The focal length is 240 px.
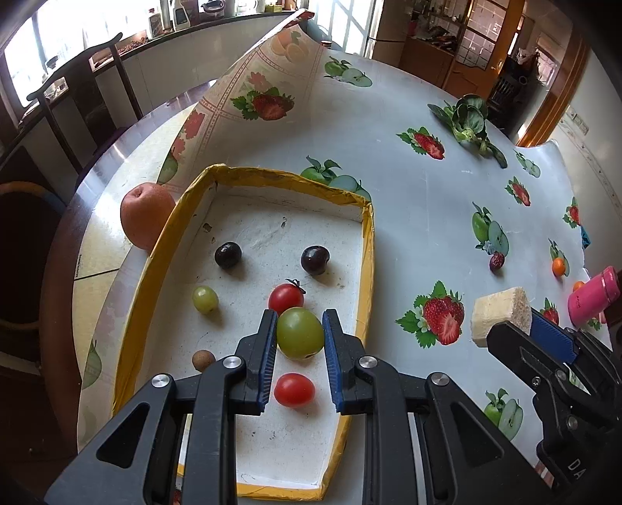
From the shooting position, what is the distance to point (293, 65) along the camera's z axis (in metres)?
0.319

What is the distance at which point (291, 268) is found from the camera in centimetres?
24.3

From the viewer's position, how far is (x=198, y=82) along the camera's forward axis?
3.182ft

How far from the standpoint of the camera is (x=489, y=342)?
0.090 metres

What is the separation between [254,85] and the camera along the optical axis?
299 millimetres

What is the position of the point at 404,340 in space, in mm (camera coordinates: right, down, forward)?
(107, 86, 216)

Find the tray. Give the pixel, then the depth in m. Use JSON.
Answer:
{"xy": [367, 249], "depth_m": 0.228}

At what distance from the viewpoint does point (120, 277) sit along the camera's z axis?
21.8 centimetres

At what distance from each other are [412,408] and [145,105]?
53.55 inches

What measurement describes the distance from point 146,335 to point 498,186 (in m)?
0.570

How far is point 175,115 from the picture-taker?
436 millimetres

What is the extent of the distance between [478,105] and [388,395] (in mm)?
541

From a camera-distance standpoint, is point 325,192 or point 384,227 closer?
point 325,192

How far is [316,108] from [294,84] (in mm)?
67

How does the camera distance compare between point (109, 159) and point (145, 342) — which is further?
point (109, 159)

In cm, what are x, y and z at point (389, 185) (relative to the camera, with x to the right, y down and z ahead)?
(11.8, -9.1, 28.8)

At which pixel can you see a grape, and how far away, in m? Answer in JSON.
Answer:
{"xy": [299, 333], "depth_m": 0.110}

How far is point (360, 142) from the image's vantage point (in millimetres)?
302

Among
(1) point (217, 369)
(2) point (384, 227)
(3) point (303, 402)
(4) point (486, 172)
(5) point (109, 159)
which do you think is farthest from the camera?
(5) point (109, 159)
